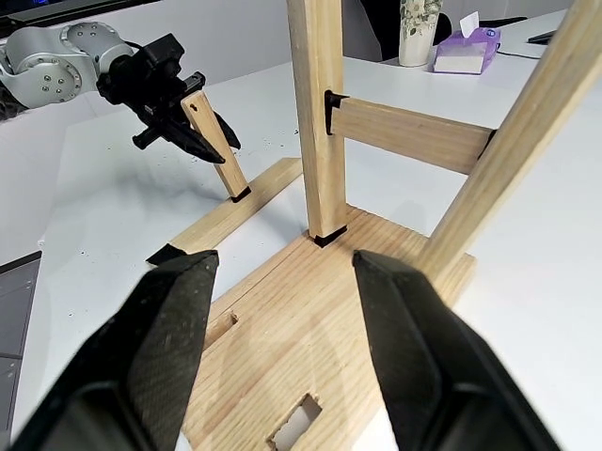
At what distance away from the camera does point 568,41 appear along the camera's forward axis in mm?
104

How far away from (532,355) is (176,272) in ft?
0.752

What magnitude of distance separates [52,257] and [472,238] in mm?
430

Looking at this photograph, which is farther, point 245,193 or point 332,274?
point 245,193

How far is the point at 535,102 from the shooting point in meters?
0.119

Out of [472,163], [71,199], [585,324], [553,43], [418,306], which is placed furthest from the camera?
[71,199]

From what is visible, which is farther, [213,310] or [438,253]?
[213,310]

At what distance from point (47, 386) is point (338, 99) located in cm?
31.4

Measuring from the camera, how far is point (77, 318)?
27.1 cm

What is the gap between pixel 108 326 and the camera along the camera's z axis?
6.0 centimetres

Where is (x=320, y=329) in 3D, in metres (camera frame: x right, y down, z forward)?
(0.018, 0.063, 0.204)

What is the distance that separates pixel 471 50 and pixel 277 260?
0.613 m

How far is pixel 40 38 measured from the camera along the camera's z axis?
26.5cm

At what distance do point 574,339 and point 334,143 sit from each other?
0.704 ft

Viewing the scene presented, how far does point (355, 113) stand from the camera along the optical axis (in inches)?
7.49

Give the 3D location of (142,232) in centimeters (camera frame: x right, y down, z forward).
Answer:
(-18.6, -1.1, 35.0)

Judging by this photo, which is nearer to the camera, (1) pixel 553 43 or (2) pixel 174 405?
(2) pixel 174 405

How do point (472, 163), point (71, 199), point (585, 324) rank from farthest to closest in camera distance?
1. point (71, 199)
2. point (585, 324)
3. point (472, 163)

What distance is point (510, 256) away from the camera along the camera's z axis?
24.8 centimetres

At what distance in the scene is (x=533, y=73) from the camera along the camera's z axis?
117 mm

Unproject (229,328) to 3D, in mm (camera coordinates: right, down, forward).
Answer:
(-51, 68, 226)

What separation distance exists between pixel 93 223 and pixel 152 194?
3.22 inches

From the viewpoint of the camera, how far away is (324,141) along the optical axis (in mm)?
215
